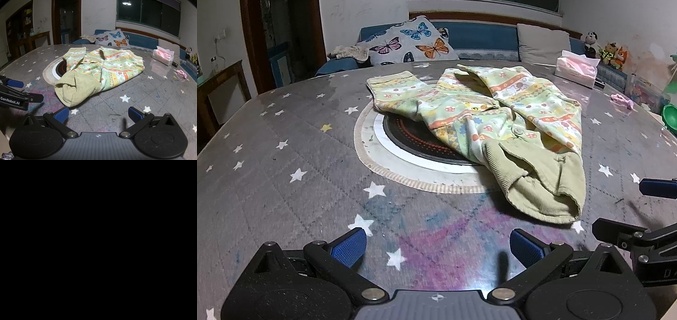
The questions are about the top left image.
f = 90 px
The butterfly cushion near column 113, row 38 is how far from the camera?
57.1 inches
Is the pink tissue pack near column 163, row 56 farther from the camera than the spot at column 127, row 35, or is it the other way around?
the spot at column 127, row 35
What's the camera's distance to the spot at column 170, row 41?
68.6 inches
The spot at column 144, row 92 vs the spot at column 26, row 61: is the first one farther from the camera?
no
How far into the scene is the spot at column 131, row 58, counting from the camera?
14.0 inches
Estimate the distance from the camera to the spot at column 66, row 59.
14.1 inches
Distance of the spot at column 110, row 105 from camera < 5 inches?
no
